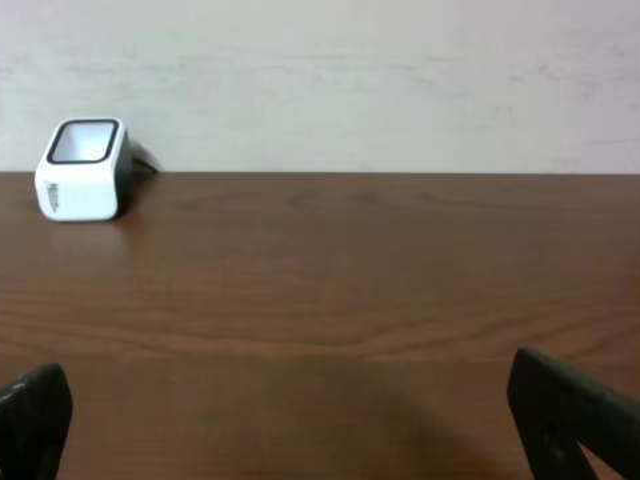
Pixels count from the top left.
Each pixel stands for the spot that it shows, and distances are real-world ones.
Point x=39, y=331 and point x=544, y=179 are 0.635m apart.
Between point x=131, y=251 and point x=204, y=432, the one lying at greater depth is point x=131, y=251.
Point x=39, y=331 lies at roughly 0.327m from the camera.
